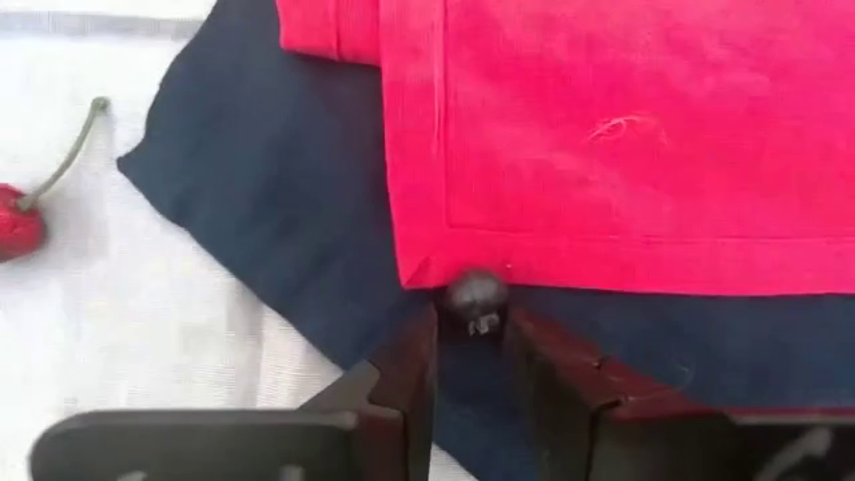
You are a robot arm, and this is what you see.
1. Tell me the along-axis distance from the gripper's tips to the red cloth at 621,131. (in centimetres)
0.5 centimetres or so.
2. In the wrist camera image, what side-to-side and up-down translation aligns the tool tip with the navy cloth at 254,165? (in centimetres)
Just 5.4 centimetres to the left and 3.6 centimetres up.
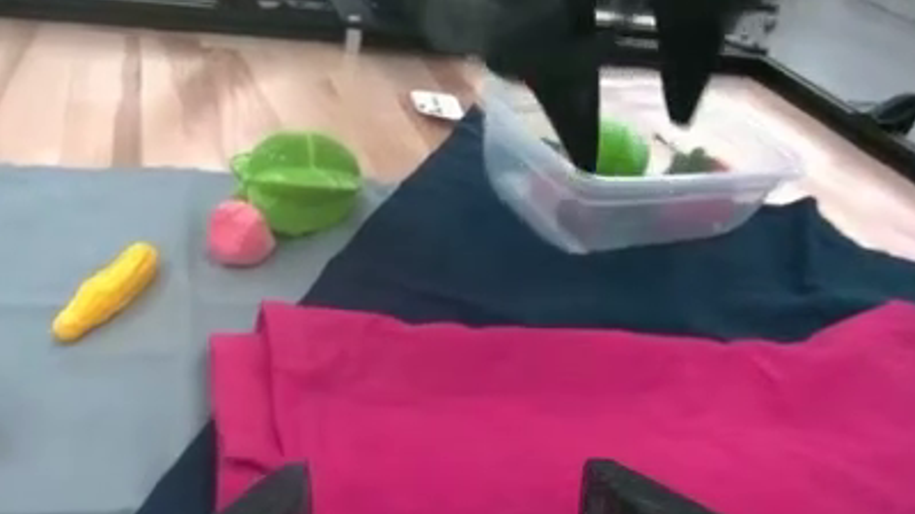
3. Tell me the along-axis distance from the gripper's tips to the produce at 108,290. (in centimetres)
19.8 centimetres or so.
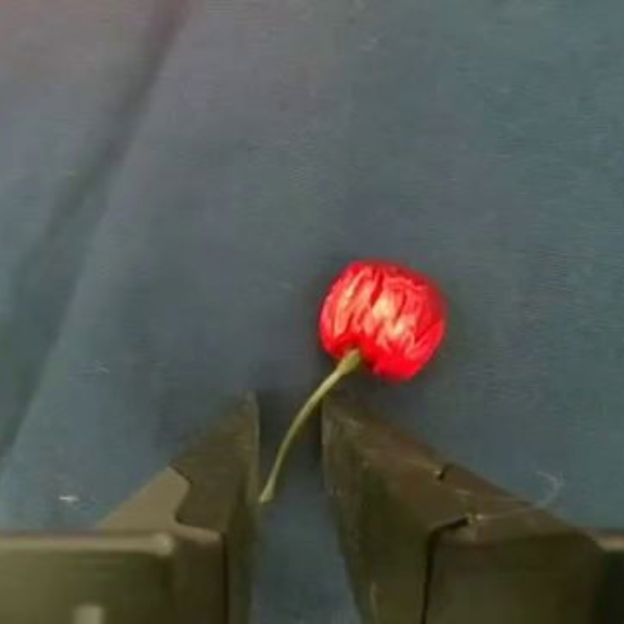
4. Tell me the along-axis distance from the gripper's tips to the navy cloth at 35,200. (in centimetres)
1.9 centimetres or so.
